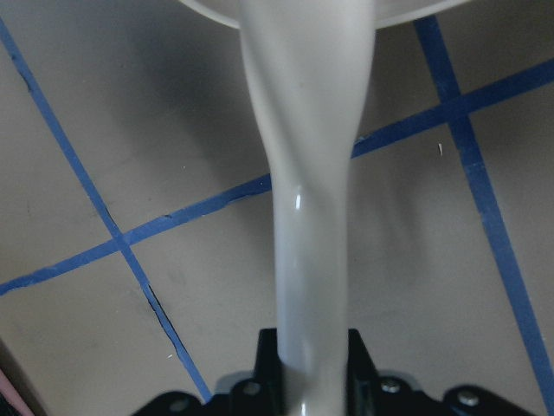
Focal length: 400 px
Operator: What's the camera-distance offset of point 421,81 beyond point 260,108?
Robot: 7.0cm
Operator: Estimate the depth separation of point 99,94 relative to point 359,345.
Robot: 11.7cm
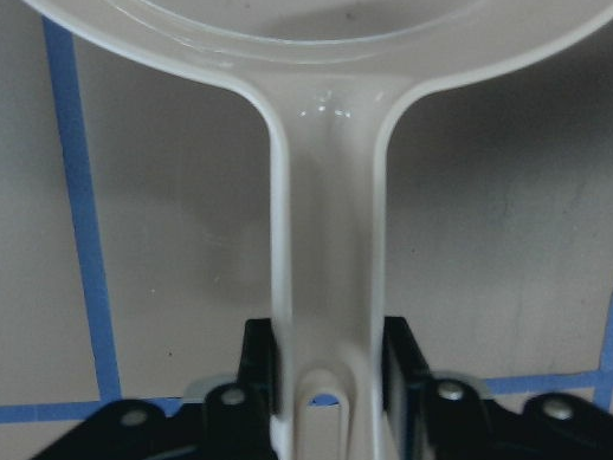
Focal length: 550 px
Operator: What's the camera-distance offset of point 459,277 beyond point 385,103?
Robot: 10.1cm
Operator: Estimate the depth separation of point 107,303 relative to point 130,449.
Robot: 14.0cm
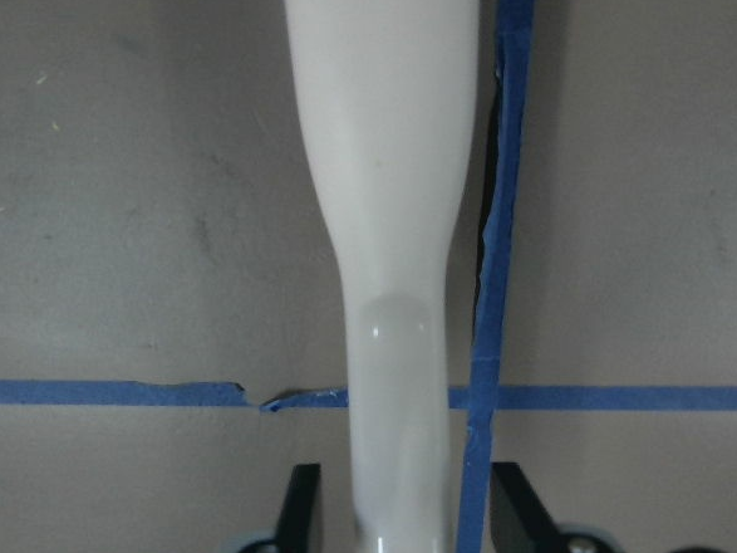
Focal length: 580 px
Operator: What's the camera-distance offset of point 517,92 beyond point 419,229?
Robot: 4.3cm
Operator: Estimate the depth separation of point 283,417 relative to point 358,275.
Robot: 8.2cm
